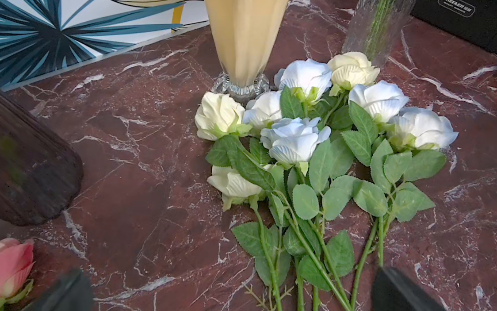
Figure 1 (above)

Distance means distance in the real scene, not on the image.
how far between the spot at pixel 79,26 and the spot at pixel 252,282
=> Best guess: 459 mm.
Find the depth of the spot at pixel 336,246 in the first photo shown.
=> Approximately 373 mm.
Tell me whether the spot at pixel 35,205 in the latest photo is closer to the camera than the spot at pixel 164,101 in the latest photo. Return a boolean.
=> True
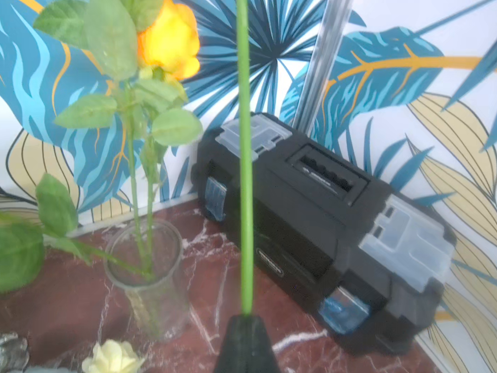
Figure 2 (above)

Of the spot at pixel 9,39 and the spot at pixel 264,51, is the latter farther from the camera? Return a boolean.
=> True
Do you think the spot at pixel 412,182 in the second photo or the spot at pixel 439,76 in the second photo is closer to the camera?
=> The spot at pixel 439,76 in the second photo is closest.
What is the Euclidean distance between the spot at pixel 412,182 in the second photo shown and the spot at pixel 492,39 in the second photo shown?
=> Somewhere around 206 mm.
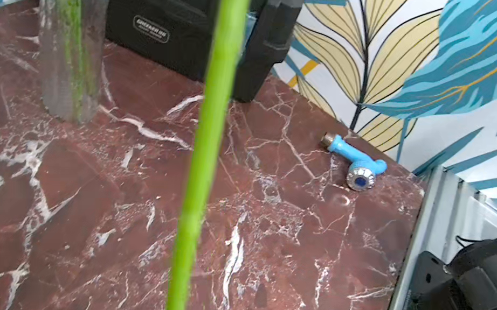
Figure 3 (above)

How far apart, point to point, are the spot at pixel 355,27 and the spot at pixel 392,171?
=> About 243 mm apart.
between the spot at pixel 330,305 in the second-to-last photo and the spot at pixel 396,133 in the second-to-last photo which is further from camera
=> The spot at pixel 396,133 in the second-to-last photo is further.
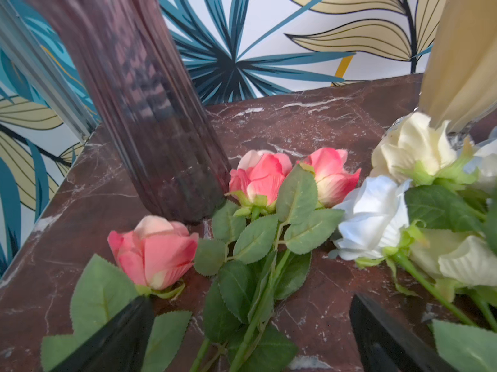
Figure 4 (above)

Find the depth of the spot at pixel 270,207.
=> The spot at pixel 270,207 sits about 212 mm away.
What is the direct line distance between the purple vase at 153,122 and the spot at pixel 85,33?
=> Best guess: 55 mm.
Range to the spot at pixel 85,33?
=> Roughly 111 mm from the viewpoint.
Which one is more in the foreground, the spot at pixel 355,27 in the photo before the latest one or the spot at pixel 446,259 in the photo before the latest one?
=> The spot at pixel 446,259 in the photo before the latest one is closer to the camera.
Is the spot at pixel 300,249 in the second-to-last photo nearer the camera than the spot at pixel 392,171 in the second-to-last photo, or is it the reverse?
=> That's the spot at pixel 300,249 in the second-to-last photo.
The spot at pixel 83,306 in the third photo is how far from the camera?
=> Somewhere near 328 mm.
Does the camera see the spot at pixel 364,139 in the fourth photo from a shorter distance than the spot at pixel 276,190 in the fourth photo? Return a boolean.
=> False
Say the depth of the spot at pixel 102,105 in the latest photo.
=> Depth: 142 mm.
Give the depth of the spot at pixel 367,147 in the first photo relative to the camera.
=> Somewhere near 394 mm.
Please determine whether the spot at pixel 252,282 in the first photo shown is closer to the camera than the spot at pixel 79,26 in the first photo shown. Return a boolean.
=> True
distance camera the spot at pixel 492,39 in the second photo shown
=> That's 304 mm.
